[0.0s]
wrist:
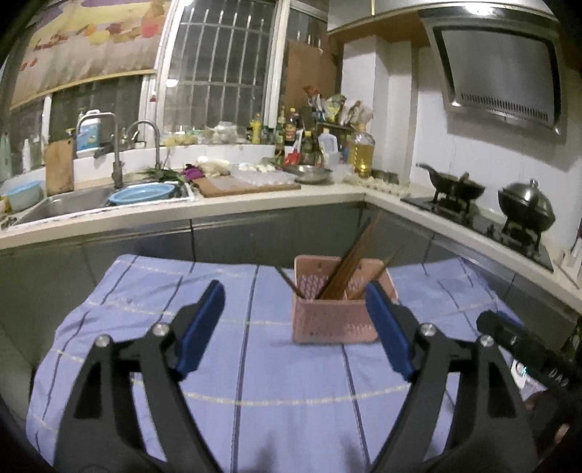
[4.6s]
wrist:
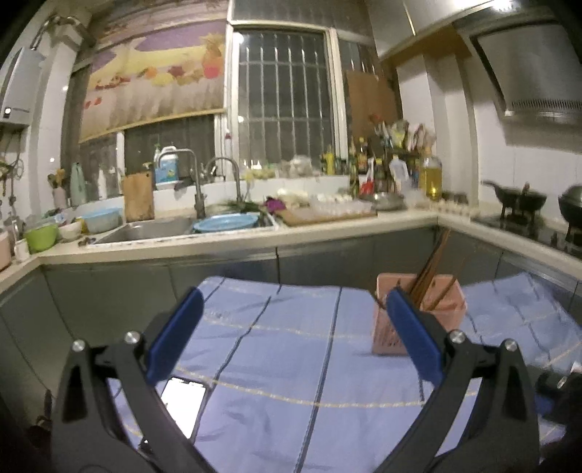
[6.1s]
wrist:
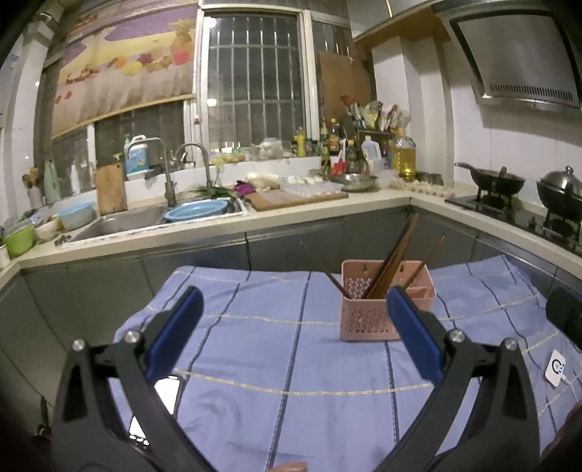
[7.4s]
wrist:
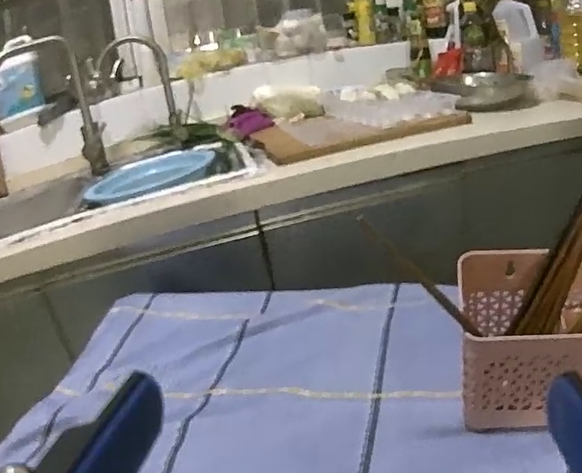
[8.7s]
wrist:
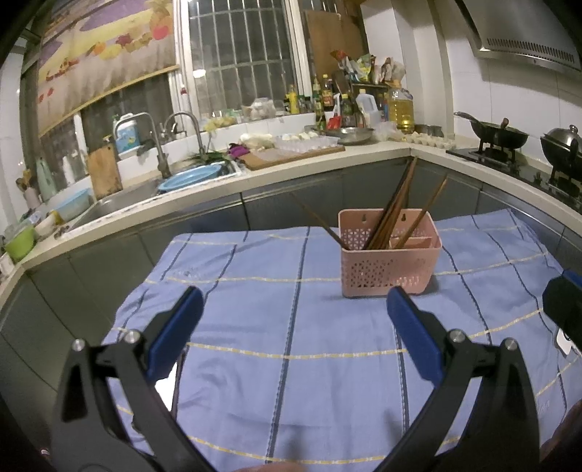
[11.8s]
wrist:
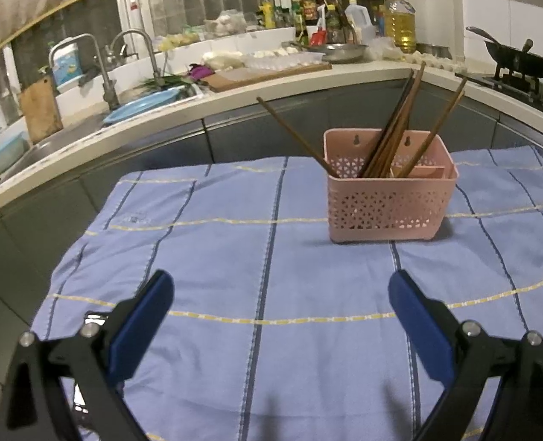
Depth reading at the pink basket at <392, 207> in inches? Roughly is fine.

From the viewpoint of this photo, the pink basket at <392, 207> is 11 inches away.

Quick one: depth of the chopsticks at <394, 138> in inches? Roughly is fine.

From the viewpoint of this photo, the chopsticks at <394, 138> are 12 inches away.

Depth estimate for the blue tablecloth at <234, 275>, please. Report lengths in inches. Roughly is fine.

The blue tablecloth at <234, 275> is at a depth of 13 inches.

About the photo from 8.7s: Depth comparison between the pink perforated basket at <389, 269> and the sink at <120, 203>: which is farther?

Of the pink perforated basket at <389, 269> and the sink at <120, 203>, the one farther from the camera is the sink.

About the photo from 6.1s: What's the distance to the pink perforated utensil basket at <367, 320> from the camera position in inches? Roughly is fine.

From the lens, the pink perforated utensil basket at <367, 320> is about 13 inches away.

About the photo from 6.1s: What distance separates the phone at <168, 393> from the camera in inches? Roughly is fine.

The phone at <168, 393> is at a depth of 9 inches.

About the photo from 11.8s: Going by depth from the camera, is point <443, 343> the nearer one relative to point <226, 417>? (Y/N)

Y

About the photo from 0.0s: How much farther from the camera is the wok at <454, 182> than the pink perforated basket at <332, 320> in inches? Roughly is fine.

The camera's distance to the wok at <454, 182> is greater than its distance to the pink perforated basket at <332, 320> by 17 inches.

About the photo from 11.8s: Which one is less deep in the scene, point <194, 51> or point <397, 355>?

Of point <194, 51> and point <397, 355>, the lower depth value goes to point <397, 355>.

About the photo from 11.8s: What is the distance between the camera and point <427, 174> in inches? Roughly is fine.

Point <427, 174> lies at roughly 12 inches from the camera.

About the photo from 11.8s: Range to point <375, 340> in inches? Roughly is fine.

Looking through the camera, point <375, 340> is about 9 inches away.

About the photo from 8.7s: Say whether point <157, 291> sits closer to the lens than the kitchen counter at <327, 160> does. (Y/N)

Y

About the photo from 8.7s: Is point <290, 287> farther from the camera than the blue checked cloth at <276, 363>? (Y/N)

Y

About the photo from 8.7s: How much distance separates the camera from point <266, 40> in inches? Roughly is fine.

The camera depth at point <266, 40> is 42 inches.

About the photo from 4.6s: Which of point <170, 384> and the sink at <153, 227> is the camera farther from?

As for point <170, 384> and the sink at <153, 227>, the farther away is the sink at <153, 227>.

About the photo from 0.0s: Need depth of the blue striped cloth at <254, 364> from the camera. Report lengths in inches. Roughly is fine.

The blue striped cloth at <254, 364> sits 12 inches from the camera.

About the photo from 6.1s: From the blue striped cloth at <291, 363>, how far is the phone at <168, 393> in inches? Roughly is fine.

Straight-line distance, the blue striped cloth at <291, 363> to the phone at <168, 393>: 8 inches.

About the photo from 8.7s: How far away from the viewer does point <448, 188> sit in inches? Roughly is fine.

The distance between the lens and point <448, 188> is 29 inches.

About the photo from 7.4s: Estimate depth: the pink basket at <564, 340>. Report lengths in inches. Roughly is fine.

The z-distance from the camera to the pink basket at <564, 340> is 11 inches.

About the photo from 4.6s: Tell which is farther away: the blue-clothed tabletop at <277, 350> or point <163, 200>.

Of the blue-clothed tabletop at <277, 350> and point <163, 200>, the more distant from the viewpoint is point <163, 200>.

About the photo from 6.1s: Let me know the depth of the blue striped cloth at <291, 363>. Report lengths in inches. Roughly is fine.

The z-distance from the camera to the blue striped cloth at <291, 363> is 13 inches.

